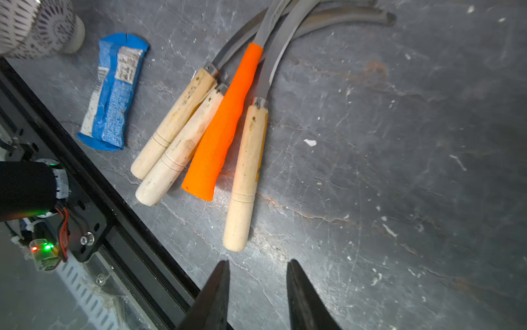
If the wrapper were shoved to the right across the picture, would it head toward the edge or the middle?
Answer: the middle
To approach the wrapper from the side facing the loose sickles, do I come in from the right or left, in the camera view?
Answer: right
